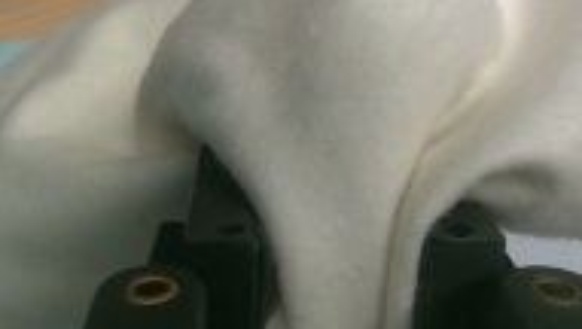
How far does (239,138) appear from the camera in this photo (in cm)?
9.0

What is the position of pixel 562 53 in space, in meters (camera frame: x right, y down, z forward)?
(0.036, -0.015, 0.091)

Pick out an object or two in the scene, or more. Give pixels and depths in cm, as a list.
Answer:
- fabric (400,105): 8.5 cm

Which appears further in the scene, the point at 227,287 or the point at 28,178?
the point at 28,178

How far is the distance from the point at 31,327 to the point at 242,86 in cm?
9.9

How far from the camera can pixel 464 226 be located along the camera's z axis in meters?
0.084

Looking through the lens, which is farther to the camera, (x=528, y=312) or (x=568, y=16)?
(x=568, y=16)

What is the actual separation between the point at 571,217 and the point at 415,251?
0.089 ft

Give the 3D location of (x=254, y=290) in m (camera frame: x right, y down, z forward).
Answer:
(-0.005, 0.016, 0.081)

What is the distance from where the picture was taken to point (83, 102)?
12.7 centimetres

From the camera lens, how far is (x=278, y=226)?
0.086 m

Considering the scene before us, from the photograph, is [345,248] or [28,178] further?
[28,178]

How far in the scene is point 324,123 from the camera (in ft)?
0.284

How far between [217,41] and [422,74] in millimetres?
30

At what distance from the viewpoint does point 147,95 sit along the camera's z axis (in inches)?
4.67

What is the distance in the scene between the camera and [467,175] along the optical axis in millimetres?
85

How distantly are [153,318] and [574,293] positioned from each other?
1.83 inches

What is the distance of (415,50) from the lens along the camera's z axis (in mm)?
85
